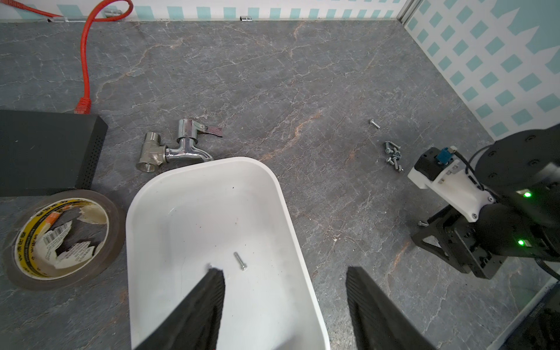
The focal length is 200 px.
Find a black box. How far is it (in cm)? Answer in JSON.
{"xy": [51, 145], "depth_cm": 23.9}
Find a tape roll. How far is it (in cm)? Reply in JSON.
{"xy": [63, 270], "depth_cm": 21.0}
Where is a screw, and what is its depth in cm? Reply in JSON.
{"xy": [243, 266], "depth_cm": 25.1}
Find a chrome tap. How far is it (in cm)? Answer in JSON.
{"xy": [156, 155], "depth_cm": 26.7}
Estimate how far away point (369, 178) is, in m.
0.361
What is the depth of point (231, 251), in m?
0.258
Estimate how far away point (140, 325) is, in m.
0.166
